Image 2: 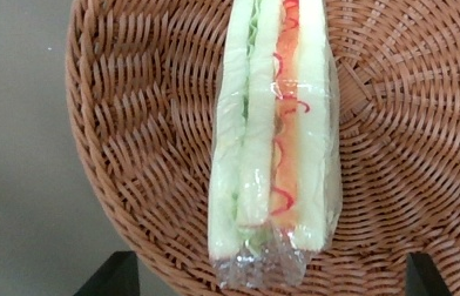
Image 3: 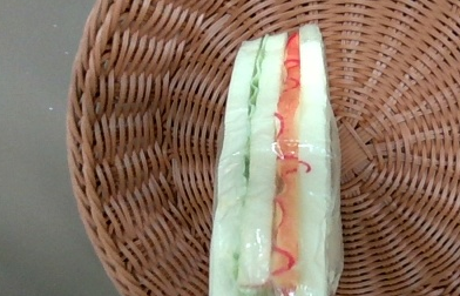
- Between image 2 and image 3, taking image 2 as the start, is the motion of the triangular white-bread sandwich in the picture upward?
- No
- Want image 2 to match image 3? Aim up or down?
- Up
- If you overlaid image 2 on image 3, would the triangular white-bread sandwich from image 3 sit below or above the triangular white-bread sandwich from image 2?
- Below
